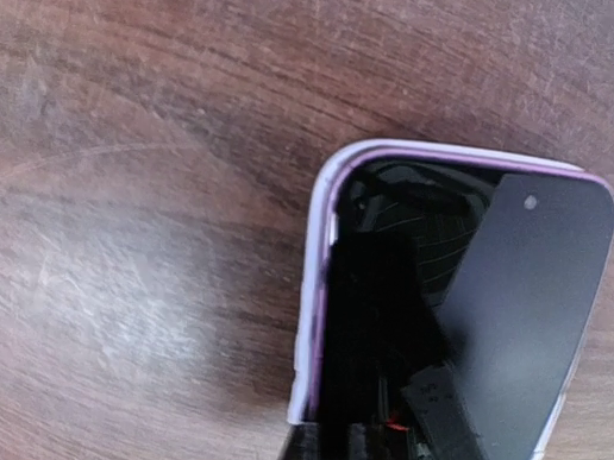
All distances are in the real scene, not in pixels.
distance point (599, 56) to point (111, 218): 0.139 meters.
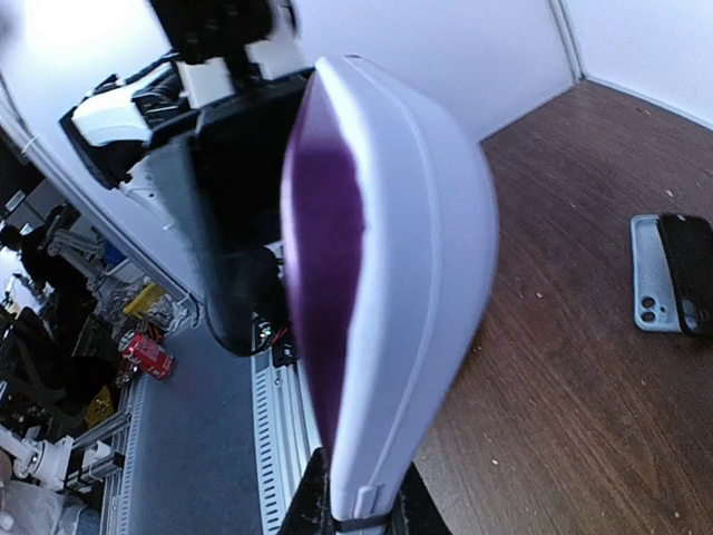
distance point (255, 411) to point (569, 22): 0.937 meters.
